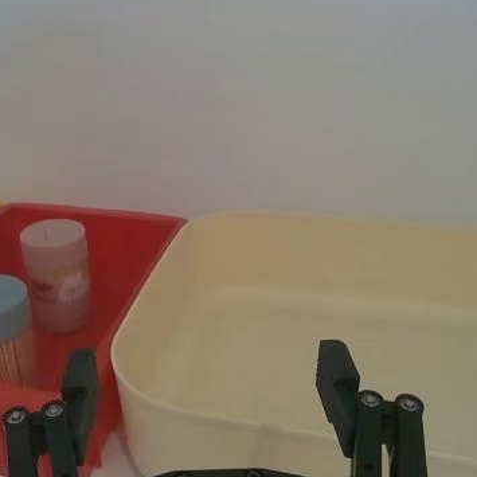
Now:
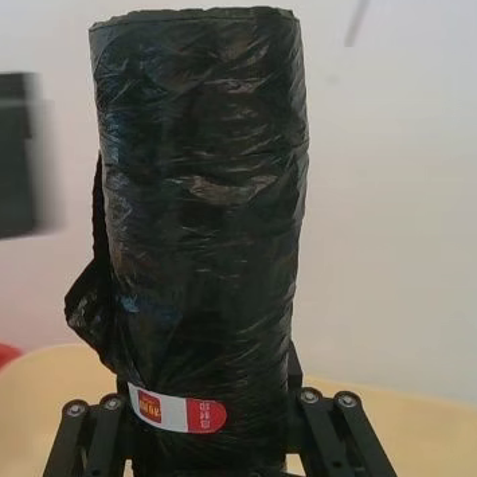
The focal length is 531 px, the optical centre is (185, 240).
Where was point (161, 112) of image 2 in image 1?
moved
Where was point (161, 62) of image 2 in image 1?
moved
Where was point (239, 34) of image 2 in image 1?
moved
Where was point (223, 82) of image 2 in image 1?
moved
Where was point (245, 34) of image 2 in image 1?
moved
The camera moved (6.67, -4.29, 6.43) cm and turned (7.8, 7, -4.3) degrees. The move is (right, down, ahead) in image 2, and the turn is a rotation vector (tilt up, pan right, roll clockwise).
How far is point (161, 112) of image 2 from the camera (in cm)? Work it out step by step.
Same point in image 1: it moved, so can't triangulate
Depth ≈ 10.0 cm
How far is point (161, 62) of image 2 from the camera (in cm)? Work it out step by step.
Same point in image 1: it moved, so can't triangulate
Depth ≈ 9.7 cm
